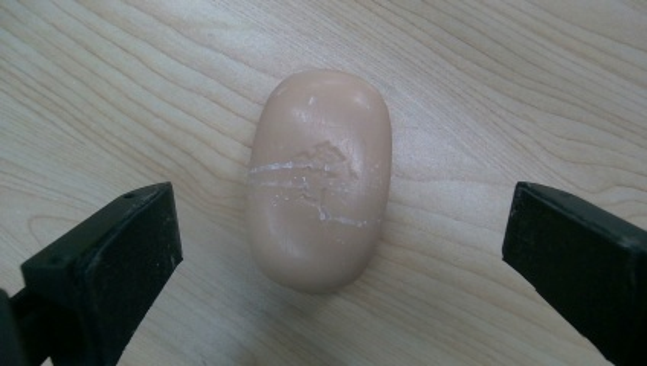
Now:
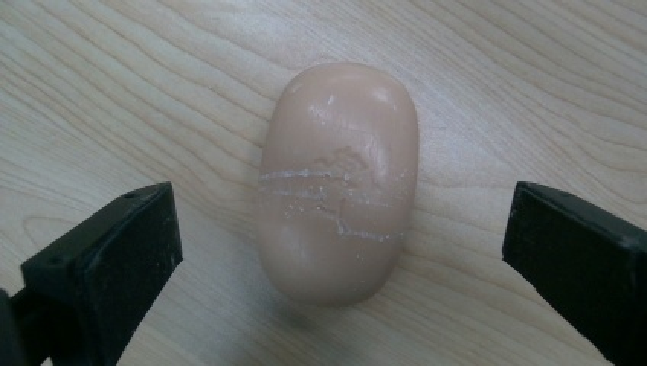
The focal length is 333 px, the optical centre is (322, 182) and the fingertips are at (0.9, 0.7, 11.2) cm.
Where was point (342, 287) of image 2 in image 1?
[325, 270]
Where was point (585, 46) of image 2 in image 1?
[535, 55]
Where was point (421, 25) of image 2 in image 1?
[392, 38]
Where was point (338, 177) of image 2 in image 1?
[319, 168]
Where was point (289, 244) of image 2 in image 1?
[275, 231]
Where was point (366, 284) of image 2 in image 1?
[347, 267]
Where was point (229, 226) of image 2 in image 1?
[222, 221]
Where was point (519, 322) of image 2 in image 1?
[494, 307]
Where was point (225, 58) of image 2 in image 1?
[218, 69]
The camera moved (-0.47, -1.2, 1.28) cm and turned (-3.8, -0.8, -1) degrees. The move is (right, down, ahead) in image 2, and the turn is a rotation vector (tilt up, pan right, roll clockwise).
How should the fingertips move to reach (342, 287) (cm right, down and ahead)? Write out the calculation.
Match in image 1: (325, 270)
Lens distortion: small
Corrected for the turn = (325, 270) rotated by (3.8, 0.8, 1) degrees = (328, 247)
Shift in y = 247 − 287 = -40 px
Pixels from centre = 247 − 182 = 65 px
Depth = (focal length × move down − pixels from centre × move ahead) / shift = (333 × (-1.2) − 65 × 1.28) / (-40) = (-399.6 − 83.2) / (-40) = -482.8 / (-40) = 12.1 cm
Right of the camera = (x − centre x) × depth / focal length = (342 − 322) × 12.1 / 333 = 0.7 cm
Down from the camera = (y − centre y) × depth / focal length = (287 − 182) × 12.1 / 333 = 3.8 cm
From the fingertips = (right, down, depth) − fingertips = (0.7, 3.8, 12.1) − (0.9, 0.7, 11.2) = (-0.2, 3.1, 0.9) cm
Between the fingers? no
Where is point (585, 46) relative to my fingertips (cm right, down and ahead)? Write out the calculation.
Match in image 1: (535, 55)
Lens distortion: small
Corrected for the turn = (535, 55) rotated by (3.8, 0.8, 1) degrees = (550, 32)
Shift in x = 550 − 585 = -35 px
Pixels from centre = 550 − 322 = 228 px
Depth = (focal length × move right − pixels from centre × move ahead) / shift = (333 × (-0.47) − 228 × 1.28) / (-35) = (-156.51 − 291.84) / (-35) = -448.35 / (-35) = 12.8 cm
Right of the camera = (x − centre x) × depth / focal length = (585 − 322) × 12.8 / 333 = 10.1 cm
Down from the camera = (y − centre y) × depth / focal length = (46 − 182) × 12.8 / 333 = -5.2 cm
From the fingertips = (right, down, depth) − fingertips = (10.1, -5.2, 12.8) − (0.9, 0.7, 11.2) = (9.2, -5.9, 1.6) cm
Between the fingers? no
